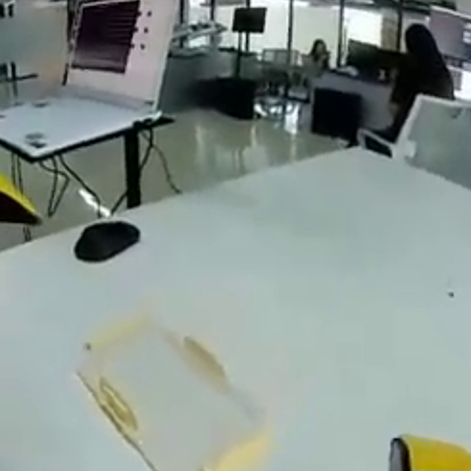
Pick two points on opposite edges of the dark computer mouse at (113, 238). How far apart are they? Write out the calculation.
Real span ~ 9.3 cm
Edge pixels: (76, 245), (138, 235)
Span in the image = sqrt((138 - 76)**2 + (245 - 235)**2) = 63 px
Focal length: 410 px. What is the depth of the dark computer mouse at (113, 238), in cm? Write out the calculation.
Distance from the camera = focal length * real span / span in the image = 410 * 9.3 / 63 = 60.5 cm
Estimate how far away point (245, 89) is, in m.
4.66
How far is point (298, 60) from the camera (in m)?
4.89
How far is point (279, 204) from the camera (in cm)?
72.7
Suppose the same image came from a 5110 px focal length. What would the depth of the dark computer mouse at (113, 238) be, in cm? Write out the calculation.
Distance from the camera = focal length * real span / span in the image = 5110 * 9.3 / 63 = 754.3 cm
